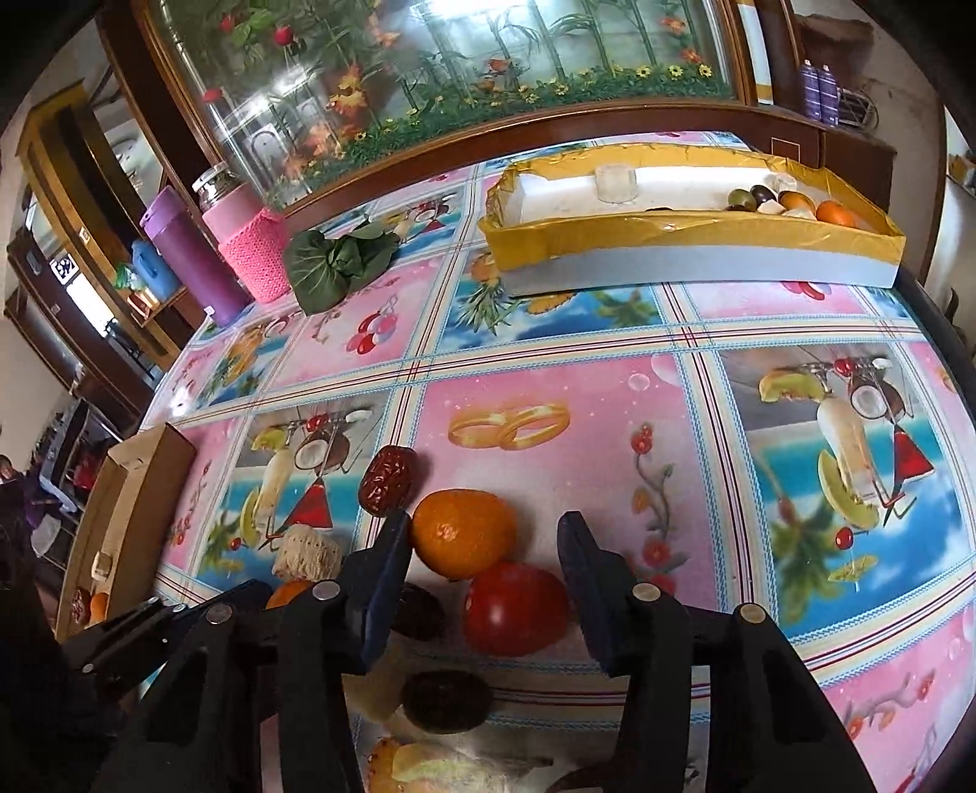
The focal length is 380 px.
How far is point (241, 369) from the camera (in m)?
0.302
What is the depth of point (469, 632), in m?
0.100
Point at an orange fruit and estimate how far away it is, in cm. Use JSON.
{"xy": [461, 531], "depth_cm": 10.9}
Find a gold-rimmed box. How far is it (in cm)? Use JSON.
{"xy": [690, 254], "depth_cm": 16.2}
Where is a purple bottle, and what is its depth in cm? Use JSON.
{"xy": [188, 260], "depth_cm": 34.1}
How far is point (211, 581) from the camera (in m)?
0.162
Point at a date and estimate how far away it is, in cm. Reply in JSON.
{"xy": [386, 478], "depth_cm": 14.5}
